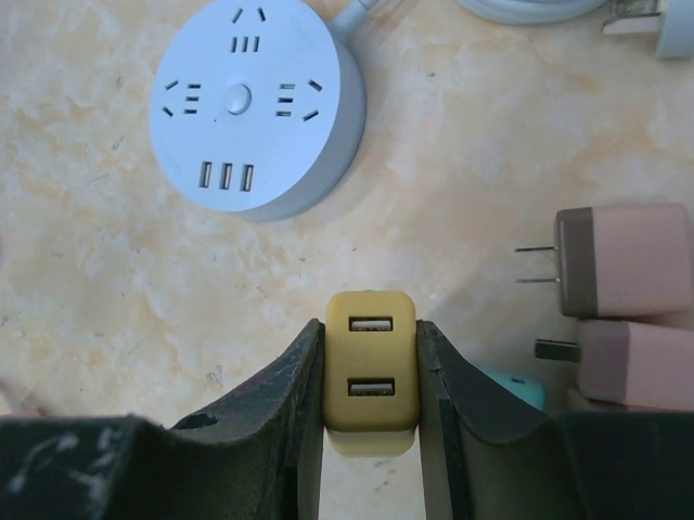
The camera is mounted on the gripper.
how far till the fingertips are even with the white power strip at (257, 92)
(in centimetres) 12.1 cm
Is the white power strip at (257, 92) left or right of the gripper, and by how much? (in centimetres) left 5.8 cm
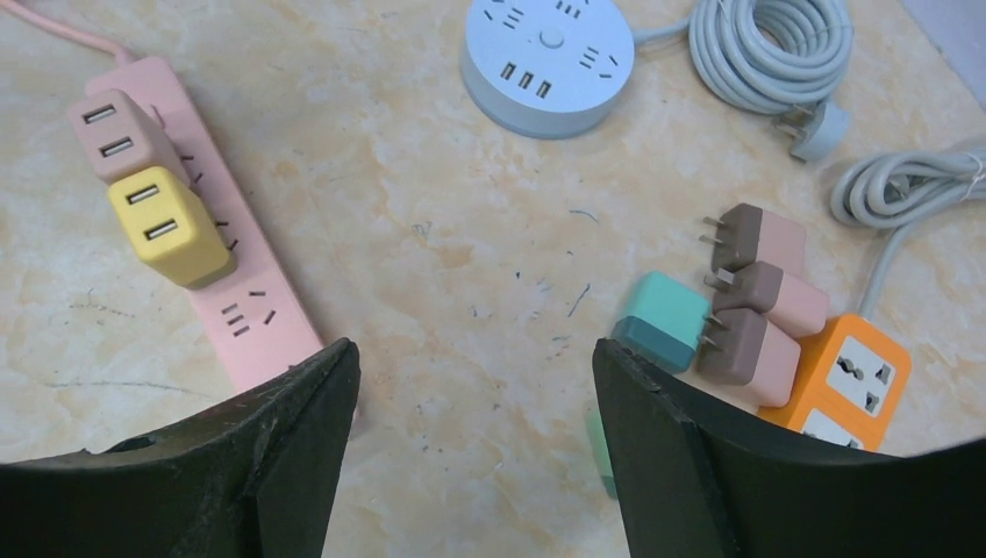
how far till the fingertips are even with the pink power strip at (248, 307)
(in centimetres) 6.7 cm
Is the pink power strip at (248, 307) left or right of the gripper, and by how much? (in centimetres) left 11.5 cm
